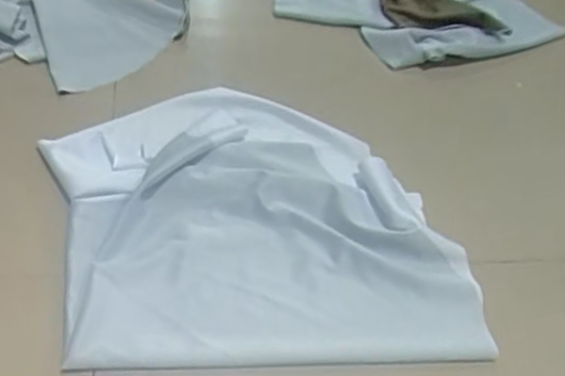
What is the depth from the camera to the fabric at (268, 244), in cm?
56.7
